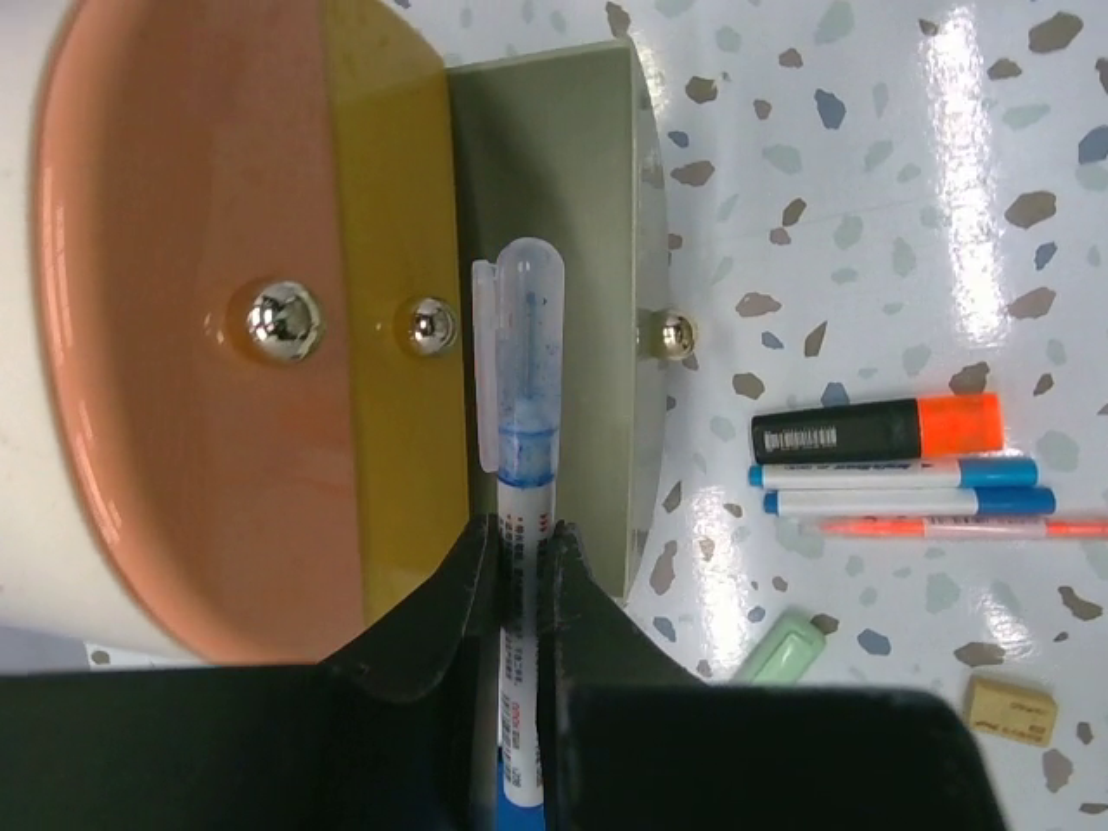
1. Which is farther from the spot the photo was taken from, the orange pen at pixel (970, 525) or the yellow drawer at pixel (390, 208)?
The orange pen
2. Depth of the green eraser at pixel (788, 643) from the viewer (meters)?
Around 0.34 meters
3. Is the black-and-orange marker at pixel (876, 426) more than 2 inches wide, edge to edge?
No
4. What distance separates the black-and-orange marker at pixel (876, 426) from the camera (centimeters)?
Around 30 centimeters
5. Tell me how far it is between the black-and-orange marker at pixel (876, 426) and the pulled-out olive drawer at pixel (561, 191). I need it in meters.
Around 0.17 meters
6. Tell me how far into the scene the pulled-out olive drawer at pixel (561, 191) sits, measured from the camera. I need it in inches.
Around 11 inches
